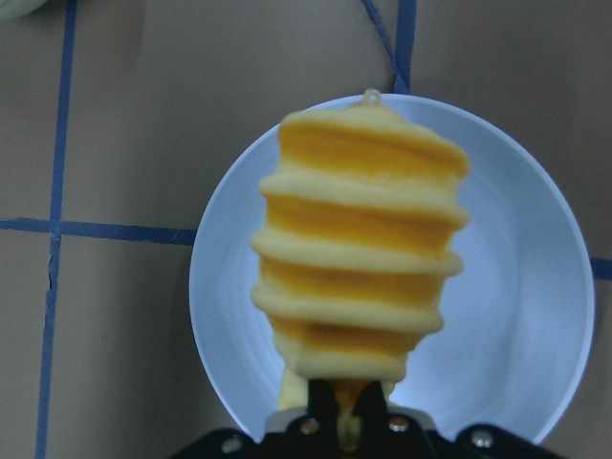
point (241, 231) distance to camera ... 10 in.
point (194, 262) ↔ point (404, 56) distance ... 6 in.
depth at point (404, 56) ... 10 in.
nearer to lens (point (475, 246) / point (297, 40)) ... Point (475, 246).
point (449, 328) z-depth ... 9 in.
point (194, 262) distance to camera ... 10 in.
point (252, 25) distance from viewpoint ... 11 in.
3D dist point (252, 25) to point (475, 246) ... 7 in.
